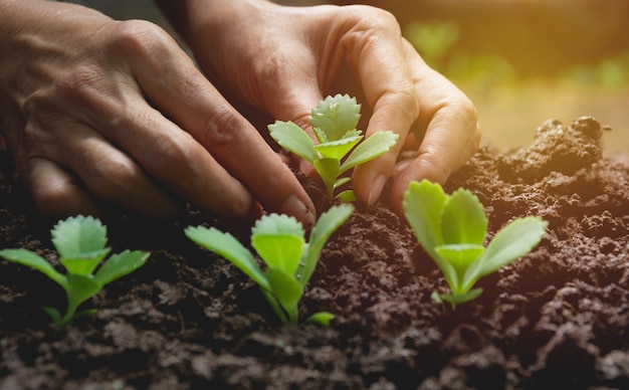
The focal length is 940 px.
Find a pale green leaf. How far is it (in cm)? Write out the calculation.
Pixel: (508, 246)
Edge pixels: (465, 280), (543, 219)
Span in the image = sqrt((543 - 465)^2 + (280 - 219)^2) = 99 px
Actual span ≈ 3.7 cm
Distance = focal length * actual span / span in the image = 940 * 3.7 / 99 = 35.1 cm
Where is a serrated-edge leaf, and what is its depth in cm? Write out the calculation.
Pixel: (428, 221)
Edge pixels: (416, 181), (451, 286)
Span in the image = sqrt((451 - 416)^2 + (286 - 181)^2) = 111 px
Actual span ≈ 4.3 cm
Distance = focal length * actual span / span in the image = 940 * 4.3 / 111 = 36.4 cm
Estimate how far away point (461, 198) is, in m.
0.356
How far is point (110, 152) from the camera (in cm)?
42.1
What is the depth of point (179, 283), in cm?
38.8
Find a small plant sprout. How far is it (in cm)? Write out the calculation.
Pixel: (277, 256)
Edge pixels: (185, 232), (318, 260)
Span in the image = sqrt((318 - 185)^2 + (260 - 232)^2) = 136 px
Actual span ≈ 5.1 cm
Distance = focal length * actual span / span in the image = 940 * 5.1 / 136 = 35.2 cm
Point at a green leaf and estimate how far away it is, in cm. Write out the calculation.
Pixel: (228, 251)
Edge pixels: (188, 226), (269, 285)
Span in the image = sqrt((269 - 188)^2 + (285 - 226)^2) = 100 px
Actual span ≈ 3.7 cm
Distance = focal length * actual span / span in the image = 940 * 3.7 / 100 = 34.8 cm
